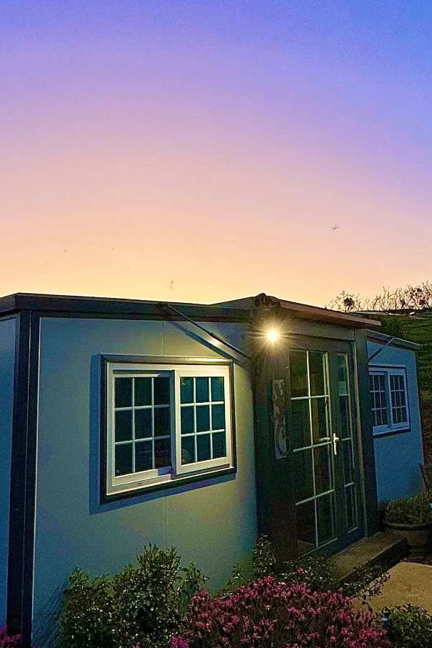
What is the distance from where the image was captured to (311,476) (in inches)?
291

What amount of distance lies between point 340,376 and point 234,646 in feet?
16.9

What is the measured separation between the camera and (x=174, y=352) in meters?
5.62

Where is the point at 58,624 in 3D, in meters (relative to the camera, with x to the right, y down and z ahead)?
(-1.31, 2.49, 4.42)

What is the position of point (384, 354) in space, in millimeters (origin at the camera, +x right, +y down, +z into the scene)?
(3168, 602, 10312)

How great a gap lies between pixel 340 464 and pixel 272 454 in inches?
81.9

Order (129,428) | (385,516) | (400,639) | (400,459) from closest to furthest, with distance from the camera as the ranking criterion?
(400,639)
(129,428)
(385,516)
(400,459)

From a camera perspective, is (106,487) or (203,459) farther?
(203,459)

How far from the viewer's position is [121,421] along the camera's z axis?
5095mm

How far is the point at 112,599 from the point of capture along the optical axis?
14.6 ft

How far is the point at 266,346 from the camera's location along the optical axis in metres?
6.57

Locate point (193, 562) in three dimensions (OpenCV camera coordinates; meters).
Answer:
(-0.24, 2.45, 5.53)

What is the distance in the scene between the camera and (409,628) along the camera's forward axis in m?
4.37

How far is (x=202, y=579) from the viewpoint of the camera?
5300mm

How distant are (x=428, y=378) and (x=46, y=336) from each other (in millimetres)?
21004

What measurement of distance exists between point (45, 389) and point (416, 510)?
20.8 ft

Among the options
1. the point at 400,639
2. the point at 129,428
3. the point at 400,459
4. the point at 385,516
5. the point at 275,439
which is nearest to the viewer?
the point at 400,639

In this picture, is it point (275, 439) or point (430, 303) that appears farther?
point (430, 303)

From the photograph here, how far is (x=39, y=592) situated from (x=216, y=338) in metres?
3.04

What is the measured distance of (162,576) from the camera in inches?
191

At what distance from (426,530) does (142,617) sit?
17.2 ft

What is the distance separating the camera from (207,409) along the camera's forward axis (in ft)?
19.6

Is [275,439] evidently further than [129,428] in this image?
Yes
